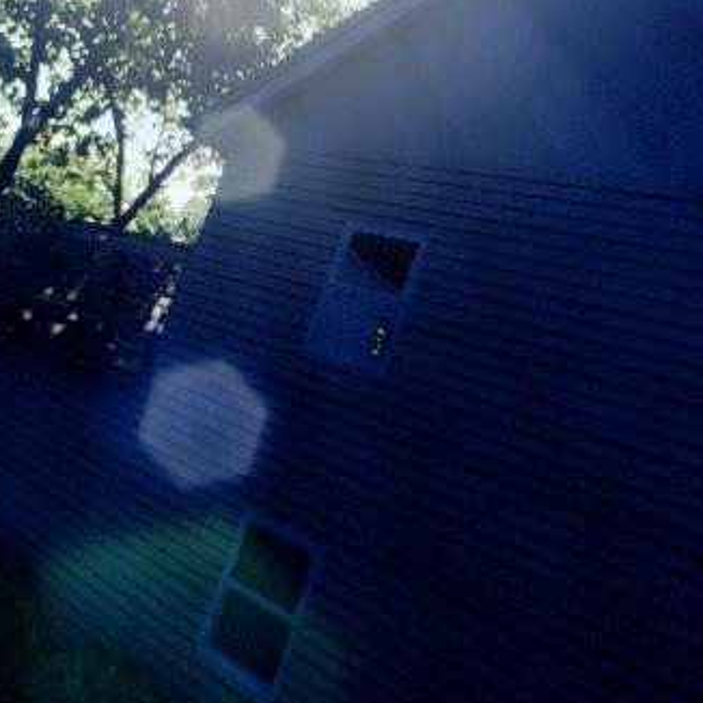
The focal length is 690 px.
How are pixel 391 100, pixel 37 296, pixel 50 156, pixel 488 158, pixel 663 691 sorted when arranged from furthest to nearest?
1. pixel 50 156
2. pixel 37 296
3. pixel 391 100
4. pixel 488 158
5. pixel 663 691

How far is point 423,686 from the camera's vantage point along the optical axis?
6.90 metres

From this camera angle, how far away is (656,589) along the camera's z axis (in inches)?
253

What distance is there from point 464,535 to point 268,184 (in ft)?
15.5

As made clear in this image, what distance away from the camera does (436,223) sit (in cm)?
779

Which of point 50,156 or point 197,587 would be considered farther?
point 50,156

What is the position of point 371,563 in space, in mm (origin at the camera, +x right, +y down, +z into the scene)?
(137, 2066, 7295)

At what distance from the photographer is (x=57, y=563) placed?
8.75 metres

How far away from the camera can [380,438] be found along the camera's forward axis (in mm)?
7524

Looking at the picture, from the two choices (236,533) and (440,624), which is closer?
(440,624)

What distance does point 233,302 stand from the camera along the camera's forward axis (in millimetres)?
8570

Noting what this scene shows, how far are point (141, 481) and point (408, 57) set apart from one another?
6.21 m

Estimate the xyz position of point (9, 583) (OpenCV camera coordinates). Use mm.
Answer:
(-4149, 2811, 8124)

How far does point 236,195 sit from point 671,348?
17.1 ft

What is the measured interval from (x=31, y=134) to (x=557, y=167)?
22.8 meters

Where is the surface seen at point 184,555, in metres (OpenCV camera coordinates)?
(-1.97, 2.34, 8.09)

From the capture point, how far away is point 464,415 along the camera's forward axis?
7.26 metres

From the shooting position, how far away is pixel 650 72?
23.9 ft

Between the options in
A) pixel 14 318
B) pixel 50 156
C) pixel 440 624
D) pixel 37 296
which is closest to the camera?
pixel 440 624

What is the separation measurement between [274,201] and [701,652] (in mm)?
6028

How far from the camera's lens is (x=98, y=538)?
338 inches

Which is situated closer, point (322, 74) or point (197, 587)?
point (197, 587)

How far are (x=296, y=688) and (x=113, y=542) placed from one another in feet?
9.22
